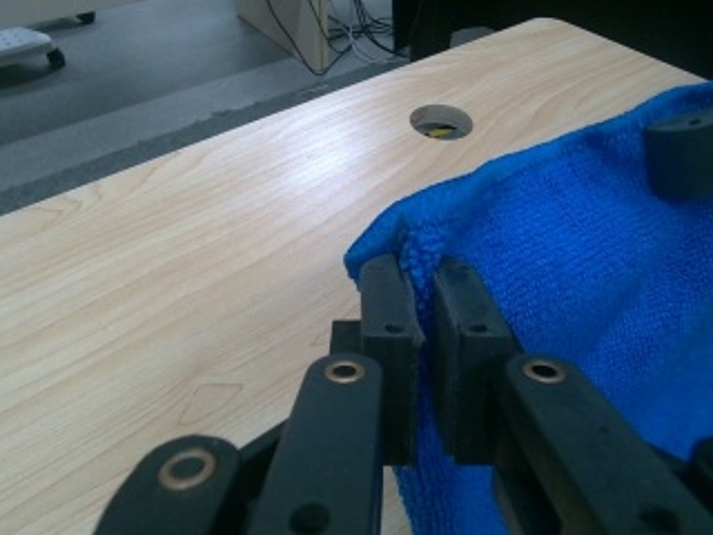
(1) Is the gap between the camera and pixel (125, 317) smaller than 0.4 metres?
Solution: yes
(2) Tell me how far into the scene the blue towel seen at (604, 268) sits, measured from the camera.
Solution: 0.121 metres
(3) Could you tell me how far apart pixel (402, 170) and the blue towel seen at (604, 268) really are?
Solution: 0.225 metres
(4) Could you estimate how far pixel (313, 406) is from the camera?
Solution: 0.064 metres
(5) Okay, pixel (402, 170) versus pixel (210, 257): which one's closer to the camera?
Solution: pixel (210, 257)
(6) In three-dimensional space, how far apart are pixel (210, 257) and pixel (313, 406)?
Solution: 0.227 metres
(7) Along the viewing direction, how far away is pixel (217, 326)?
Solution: 0.245 metres
